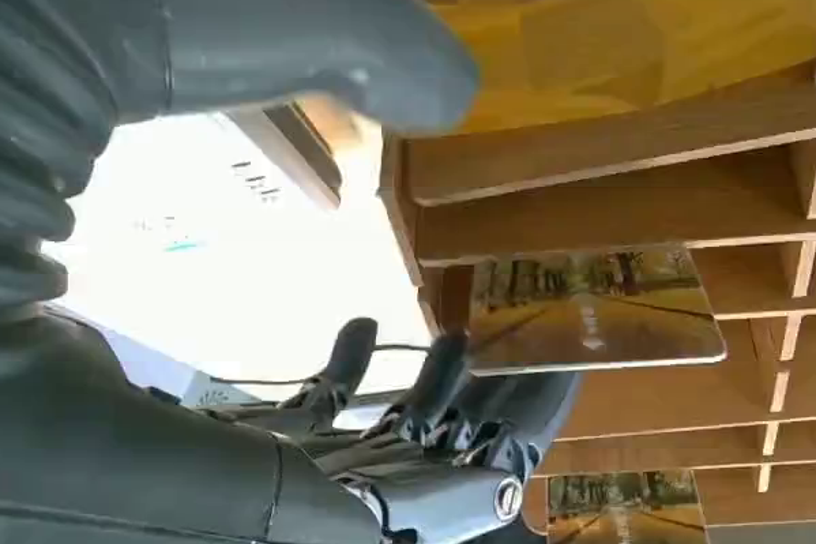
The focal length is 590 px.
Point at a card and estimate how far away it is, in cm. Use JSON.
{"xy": [627, 518], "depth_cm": 20.9}
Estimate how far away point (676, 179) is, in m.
0.155
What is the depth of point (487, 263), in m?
0.153
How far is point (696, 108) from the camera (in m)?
0.130
